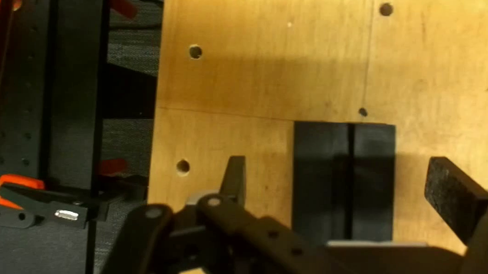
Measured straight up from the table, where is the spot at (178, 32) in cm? 0.0 cm
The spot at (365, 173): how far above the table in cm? 1.5 cm
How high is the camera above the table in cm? 23.1 cm
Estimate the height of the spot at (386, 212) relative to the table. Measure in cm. 1.5 cm
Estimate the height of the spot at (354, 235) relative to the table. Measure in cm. 1.6 cm
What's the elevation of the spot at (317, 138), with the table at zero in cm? 1.6 cm
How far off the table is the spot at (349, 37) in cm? 0.0 cm
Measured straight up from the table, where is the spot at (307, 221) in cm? 1.6 cm
